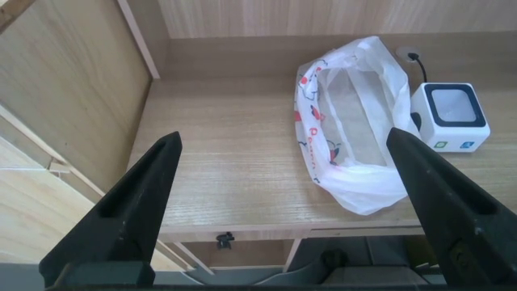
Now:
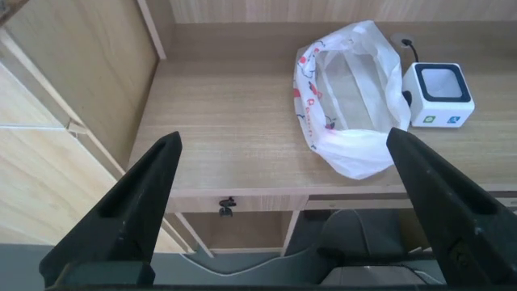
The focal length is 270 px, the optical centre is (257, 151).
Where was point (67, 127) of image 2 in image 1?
[48, 167]
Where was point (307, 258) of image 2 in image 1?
[310, 274]
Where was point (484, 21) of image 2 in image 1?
[494, 31]
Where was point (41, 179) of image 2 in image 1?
[27, 212]
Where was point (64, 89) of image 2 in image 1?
[42, 128]
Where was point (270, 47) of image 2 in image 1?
[269, 63]
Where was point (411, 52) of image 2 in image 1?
[418, 68]
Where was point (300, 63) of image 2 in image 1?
[301, 84]
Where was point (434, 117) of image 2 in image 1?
[446, 143]
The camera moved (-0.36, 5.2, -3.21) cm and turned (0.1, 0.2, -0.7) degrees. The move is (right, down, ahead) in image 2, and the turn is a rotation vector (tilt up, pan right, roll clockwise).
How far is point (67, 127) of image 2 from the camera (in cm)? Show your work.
In image 1: (48, 167)
Lens distortion: small
Without the rotation = (48, 167) rotated by (-0.1, -0.2, 0.7) degrees = (46, 165)
Parallax in y = 165 − 127 = 38 px
Pixels from centre = 165 − 151 = 14 px
Depth = (focal length × move down − pixels from centre × move ahead) / parallax = (270 × 5.2 − 14 × (-3.21)) / 38 = (1404 − (-44.94)) / 38 = 1448.94 / 38 = 38.1 cm
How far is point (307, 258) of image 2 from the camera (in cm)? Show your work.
In image 1: (310, 274)
Lens distortion: small
Without the rotation = (310, 274) rotated by (-0.1, -0.2, 0.7) degrees = (308, 275)
Parallax in y = 275 − 258 = 17 px
Pixels from centre = 275 − 151 = 124 px
Depth = (focal length × move down − pixels from centre × move ahead) / parallax = (270 × 5.2 − 124 × (-3.21)) / 17 = (1404 − (-398.04)) / 17 = 1802.04 / 17 = 106.0 cm
